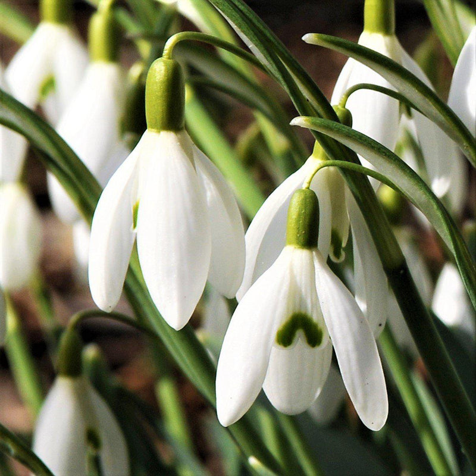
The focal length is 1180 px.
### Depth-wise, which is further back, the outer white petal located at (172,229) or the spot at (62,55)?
the spot at (62,55)

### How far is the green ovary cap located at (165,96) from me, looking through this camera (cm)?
12.8cm

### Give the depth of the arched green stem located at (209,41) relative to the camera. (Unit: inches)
5.0in

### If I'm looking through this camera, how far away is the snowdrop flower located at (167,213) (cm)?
12.4cm

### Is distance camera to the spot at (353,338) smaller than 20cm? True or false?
true

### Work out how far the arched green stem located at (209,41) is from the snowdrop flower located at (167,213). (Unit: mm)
19mm

